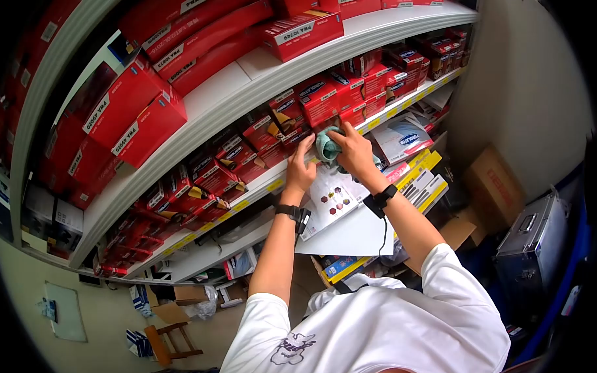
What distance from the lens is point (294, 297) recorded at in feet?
2.245

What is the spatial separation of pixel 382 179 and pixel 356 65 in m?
0.279

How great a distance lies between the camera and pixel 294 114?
483 millimetres

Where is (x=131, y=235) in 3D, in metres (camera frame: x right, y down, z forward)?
(-0.488, 0.150, 0.428)

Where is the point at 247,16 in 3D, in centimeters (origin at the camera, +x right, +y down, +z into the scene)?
(-9.4, -31.8, 26.8)

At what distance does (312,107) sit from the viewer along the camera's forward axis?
42.4cm

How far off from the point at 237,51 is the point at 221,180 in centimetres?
30.1

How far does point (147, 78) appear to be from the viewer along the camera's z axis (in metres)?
0.200

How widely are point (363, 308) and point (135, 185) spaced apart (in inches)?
20.18

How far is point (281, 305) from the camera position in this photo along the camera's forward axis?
13.04 inches

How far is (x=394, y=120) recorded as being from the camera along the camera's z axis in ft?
2.663

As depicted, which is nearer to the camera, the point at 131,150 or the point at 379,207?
the point at 131,150

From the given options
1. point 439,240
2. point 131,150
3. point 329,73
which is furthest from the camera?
point 329,73

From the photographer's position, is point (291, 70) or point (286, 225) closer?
point (291, 70)

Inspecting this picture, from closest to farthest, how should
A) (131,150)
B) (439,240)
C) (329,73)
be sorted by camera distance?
(131,150), (439,240), (329,73)

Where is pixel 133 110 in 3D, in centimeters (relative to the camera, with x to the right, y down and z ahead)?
(-25.6, -11.6, 21.7)

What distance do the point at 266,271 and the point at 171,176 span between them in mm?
317

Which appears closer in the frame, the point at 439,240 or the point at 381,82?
the point at 439,240

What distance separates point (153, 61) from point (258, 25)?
0.215 meters

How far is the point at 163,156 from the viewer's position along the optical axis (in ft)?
1.004

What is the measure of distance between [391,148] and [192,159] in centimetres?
73.1

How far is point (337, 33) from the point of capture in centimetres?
28.3

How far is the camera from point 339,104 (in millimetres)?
456
